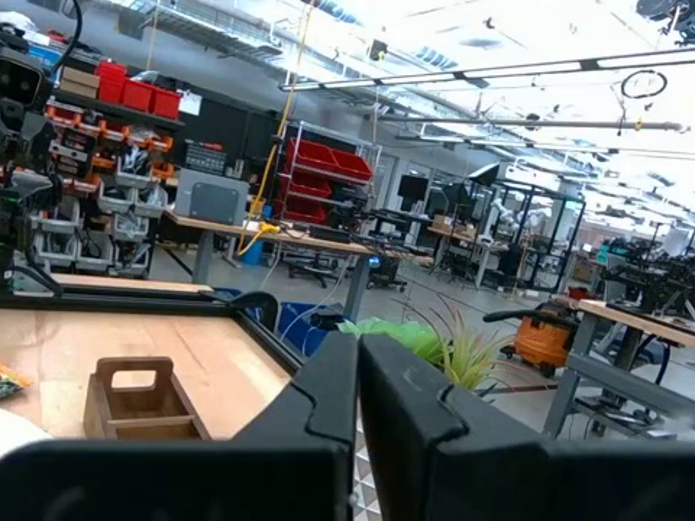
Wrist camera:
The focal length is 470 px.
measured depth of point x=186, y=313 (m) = 0.74
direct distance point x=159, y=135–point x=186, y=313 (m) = 1.55
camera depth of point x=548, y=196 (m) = 5.09
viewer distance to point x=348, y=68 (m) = 4.92
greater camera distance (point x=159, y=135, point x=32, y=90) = point x=159, y=135
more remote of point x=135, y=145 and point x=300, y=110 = point x=300, y=110
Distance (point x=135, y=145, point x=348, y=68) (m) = 3.48
